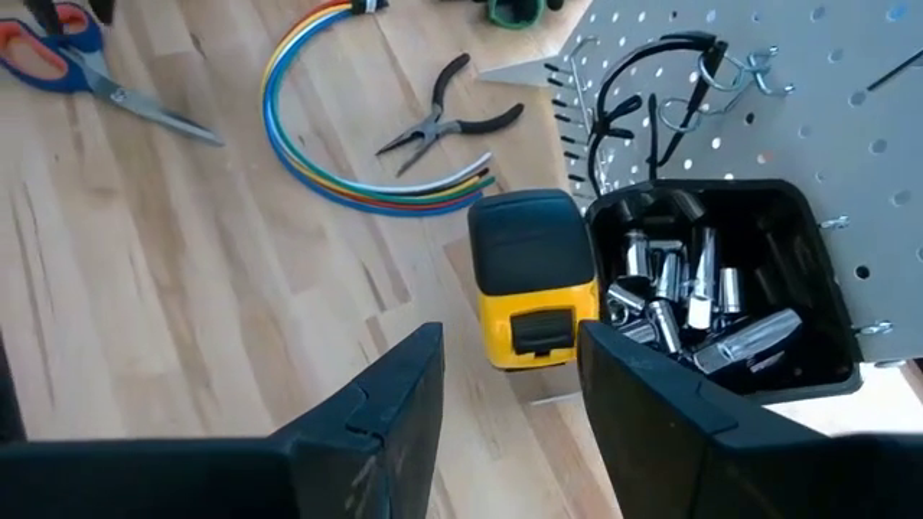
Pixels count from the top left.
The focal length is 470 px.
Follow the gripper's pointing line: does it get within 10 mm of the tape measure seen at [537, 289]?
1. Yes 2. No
2
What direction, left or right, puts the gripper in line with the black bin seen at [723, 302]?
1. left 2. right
2
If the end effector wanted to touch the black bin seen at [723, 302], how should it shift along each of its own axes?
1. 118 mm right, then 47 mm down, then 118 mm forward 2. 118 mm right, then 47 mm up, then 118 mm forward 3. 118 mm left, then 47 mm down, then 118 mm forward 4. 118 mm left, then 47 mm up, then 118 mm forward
1
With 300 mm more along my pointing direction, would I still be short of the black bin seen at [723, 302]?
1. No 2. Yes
1
